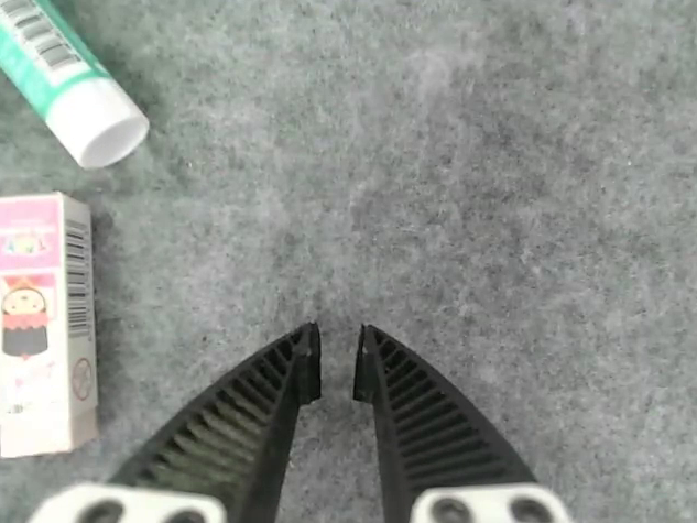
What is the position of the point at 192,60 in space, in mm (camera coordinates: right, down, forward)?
(-51, -66, 164)

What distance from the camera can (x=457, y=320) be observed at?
0.164m

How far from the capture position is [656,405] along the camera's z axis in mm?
167

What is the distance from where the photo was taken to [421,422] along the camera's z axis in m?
0.096

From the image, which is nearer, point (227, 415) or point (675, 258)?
point (227, 415)

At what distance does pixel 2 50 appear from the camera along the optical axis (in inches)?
5.58

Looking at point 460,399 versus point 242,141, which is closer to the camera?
point 460,399

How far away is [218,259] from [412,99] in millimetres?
84

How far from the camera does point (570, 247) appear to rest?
169 millimetres

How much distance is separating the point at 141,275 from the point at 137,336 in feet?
0.061

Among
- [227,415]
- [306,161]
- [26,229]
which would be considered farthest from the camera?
[306,161]

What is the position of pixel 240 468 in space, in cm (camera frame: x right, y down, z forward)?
(-1.8, 3.5, 8.5)

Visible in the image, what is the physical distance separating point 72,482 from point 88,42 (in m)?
0.134

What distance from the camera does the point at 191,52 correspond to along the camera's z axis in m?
0.165

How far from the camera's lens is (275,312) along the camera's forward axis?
159 millimetres

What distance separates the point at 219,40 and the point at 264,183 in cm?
5.0

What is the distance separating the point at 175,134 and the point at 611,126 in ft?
0.490

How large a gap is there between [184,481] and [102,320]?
90mm

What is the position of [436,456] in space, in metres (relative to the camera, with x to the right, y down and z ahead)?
(0.016, 0.034, 0.087)

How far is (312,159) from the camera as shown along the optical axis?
0.165 meters

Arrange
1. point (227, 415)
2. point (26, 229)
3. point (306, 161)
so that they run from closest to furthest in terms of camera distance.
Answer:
point (227, 415) < point (26, 229) < point (306, 161)

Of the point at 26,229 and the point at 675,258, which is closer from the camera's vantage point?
the point at 26,229

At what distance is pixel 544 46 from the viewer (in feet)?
0.574
